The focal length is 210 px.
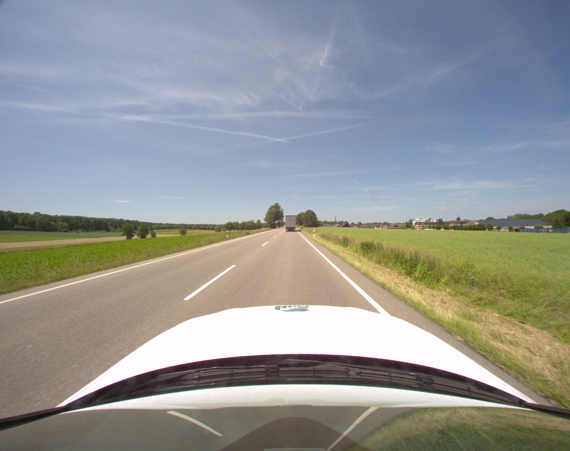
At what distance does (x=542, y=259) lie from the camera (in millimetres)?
8363

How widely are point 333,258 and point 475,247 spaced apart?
29.8ft

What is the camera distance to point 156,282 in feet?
19.5

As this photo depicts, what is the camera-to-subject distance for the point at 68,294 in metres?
4.99

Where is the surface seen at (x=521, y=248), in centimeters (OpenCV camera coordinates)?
(1411, 142, 1292)

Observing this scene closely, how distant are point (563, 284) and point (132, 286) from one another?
1113 cm

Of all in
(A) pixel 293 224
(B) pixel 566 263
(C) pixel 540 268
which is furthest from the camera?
(A) pixel 293 224

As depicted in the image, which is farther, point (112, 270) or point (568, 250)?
point (568, 250)

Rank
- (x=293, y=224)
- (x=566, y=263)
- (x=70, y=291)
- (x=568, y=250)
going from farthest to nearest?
(x=293, y=224)
(x=568, y=250)
(x=566, y=263)
(x=70, y=291)

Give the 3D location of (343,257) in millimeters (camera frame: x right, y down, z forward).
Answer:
(2478, 1476, 9688)

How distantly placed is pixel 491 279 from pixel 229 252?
1146cm

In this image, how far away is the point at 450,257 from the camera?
9707 millimetres

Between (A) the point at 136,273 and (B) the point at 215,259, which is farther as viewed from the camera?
(B) the point at 215,259

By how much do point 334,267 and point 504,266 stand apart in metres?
5.59

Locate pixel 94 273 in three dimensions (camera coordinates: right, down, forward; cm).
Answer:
(-661, 165, 723)

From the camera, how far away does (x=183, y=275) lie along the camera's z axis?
22.1ft

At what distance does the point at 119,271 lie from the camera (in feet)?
24.8

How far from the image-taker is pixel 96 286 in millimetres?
5609

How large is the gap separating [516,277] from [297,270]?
6276mm

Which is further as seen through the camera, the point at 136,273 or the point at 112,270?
the point at 112,270

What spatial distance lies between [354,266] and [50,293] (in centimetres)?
851

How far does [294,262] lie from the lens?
28.6 ft

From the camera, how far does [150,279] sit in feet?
20.5
